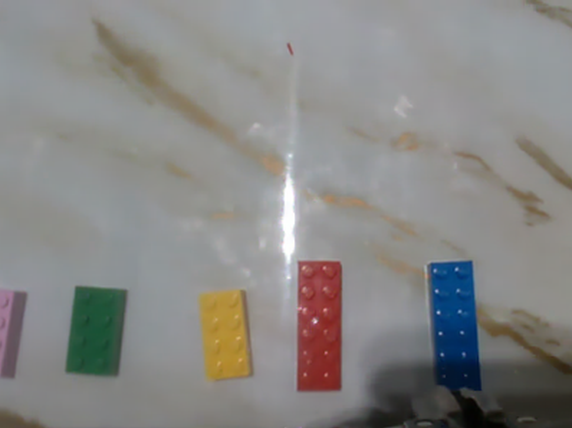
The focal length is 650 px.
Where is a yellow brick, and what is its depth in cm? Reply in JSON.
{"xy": [223, 308], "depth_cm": 24.4}
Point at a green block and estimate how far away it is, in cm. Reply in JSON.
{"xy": [98, 308], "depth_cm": 24.2}
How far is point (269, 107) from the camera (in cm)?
25.5
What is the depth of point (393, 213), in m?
0.253
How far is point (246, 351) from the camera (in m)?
0.244
